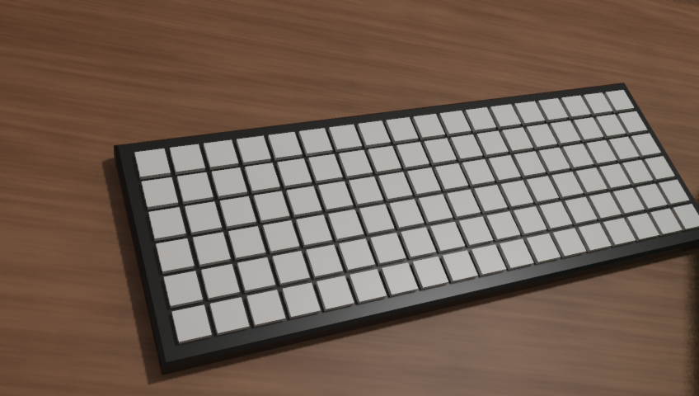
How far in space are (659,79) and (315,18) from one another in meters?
0.27

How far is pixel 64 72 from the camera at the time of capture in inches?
17.59

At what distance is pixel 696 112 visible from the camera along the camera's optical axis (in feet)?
1.87

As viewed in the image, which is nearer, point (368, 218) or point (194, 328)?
point (194, 328)

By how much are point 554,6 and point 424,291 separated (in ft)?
0.96

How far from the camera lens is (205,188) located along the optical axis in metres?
0.41

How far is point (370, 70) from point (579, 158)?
0.15m

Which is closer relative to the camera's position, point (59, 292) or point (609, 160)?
point (59, 292)

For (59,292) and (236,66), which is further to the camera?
(236,66)

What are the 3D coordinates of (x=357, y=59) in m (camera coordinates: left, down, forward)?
(-0.005, -0.093, 0.510)

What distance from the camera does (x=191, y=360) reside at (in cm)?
36.4

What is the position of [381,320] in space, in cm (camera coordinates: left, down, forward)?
(-1.7, 6.6, 40.7)

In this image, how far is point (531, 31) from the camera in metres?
0.57

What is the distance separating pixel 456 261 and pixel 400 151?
7.7 centimetres

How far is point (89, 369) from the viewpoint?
1.190 ft

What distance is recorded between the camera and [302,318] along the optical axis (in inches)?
15.29

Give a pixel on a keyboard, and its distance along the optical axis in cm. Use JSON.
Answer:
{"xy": [391, 215], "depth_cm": 43.5}

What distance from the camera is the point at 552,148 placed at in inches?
19.44
